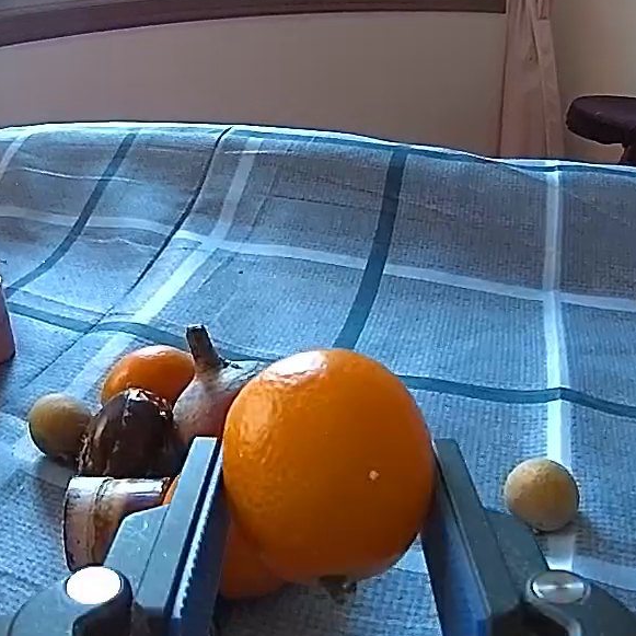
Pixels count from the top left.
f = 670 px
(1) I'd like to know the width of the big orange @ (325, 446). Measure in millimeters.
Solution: 32
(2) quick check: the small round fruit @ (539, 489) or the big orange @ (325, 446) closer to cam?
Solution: big orange
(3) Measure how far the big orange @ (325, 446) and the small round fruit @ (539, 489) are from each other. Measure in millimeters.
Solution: 143
